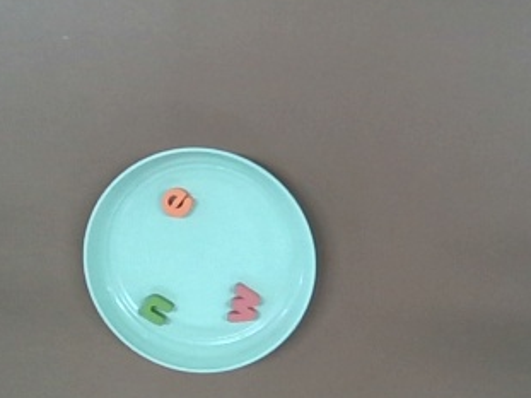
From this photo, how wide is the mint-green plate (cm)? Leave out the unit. 19.8
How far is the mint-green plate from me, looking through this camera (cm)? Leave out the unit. 57.2
